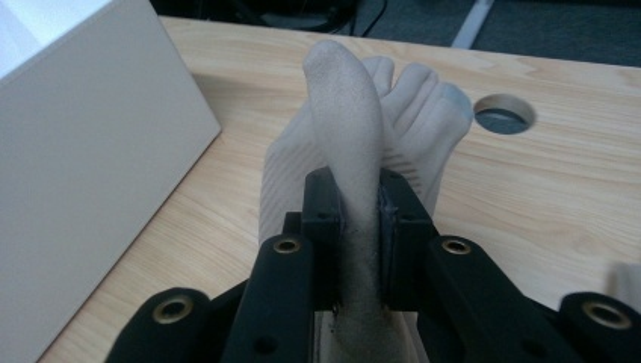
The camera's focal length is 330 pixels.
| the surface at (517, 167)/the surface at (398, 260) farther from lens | the surface at (517, 167) |
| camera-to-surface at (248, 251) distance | 0.245 m |
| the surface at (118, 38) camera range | 0.213 m |
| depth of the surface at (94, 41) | 0.201 m |
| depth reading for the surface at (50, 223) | 0.205 m |
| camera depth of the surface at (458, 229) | 0.229 m |
